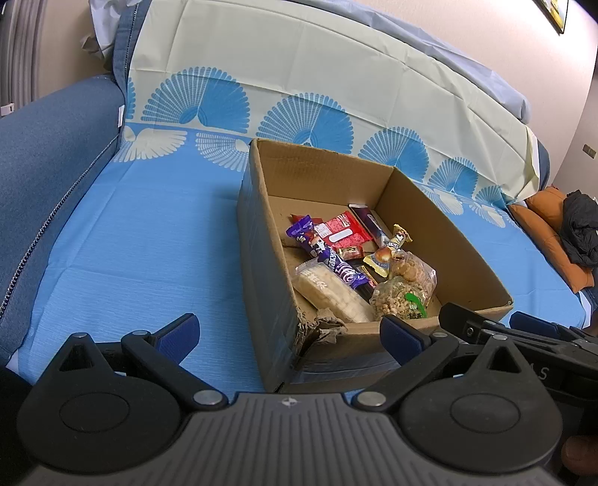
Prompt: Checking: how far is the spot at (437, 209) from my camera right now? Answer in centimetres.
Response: about 39.2 cm

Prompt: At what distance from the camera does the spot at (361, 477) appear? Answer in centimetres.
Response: about 3.6 cm

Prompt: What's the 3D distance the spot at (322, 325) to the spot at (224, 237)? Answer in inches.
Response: about 10.9 in

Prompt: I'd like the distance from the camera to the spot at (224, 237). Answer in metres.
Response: about 0.410 m

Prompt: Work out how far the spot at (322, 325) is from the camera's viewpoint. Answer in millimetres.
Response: about 170 mm

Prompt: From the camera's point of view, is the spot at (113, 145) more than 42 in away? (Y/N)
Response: N

